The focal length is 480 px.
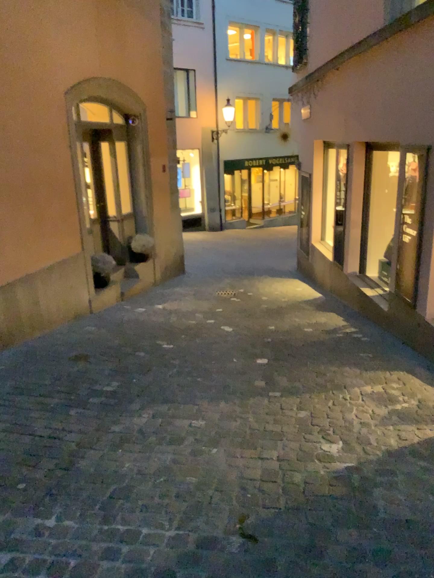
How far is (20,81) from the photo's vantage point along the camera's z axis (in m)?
4.66

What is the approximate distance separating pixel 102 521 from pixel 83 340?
2992 millimetres

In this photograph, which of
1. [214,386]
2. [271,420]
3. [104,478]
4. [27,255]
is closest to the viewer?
[104,478]

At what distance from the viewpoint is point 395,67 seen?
176 inches

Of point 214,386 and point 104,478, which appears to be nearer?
point 104,478

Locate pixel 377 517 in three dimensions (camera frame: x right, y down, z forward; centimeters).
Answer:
(69, 101, 206)

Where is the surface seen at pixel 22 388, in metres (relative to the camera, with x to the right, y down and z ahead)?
(-1.46, 0.80, 3.64)

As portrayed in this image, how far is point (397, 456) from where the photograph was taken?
101 inches

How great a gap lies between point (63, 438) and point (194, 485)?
0.97m

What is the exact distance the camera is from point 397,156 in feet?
14.9

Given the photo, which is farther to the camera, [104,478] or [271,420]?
[271,420]

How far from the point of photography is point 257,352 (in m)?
4.50

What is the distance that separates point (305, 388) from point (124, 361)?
164cm

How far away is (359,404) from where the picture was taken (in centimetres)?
324

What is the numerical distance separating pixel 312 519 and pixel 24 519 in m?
1.26

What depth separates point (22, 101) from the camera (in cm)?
472

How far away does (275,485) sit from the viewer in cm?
232

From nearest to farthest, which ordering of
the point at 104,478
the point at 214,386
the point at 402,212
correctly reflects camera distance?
the point at 104,478 → the point at 214,386 → the point at 402,212

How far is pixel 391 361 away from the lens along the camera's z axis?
13.5 ft

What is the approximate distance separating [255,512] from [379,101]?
4.19 metres

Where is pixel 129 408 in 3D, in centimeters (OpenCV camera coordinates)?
(-60, 87, 331)

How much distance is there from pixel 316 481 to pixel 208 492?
533mm
